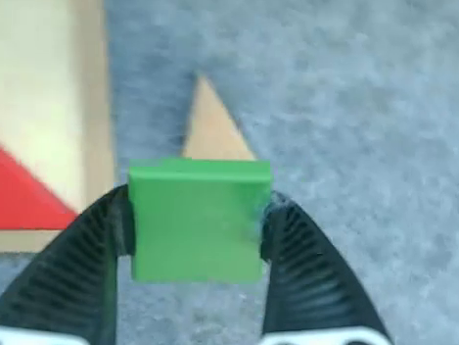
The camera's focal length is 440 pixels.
**Question:** Verify: width of the green square near (197, 228) > 0.06 m? Reply YES or NO.
**Answer:** NO

**Question:** How far from the tray near (95, 62) is the tan triangle near (212, 135) (m)?
**Answer:** 0.053

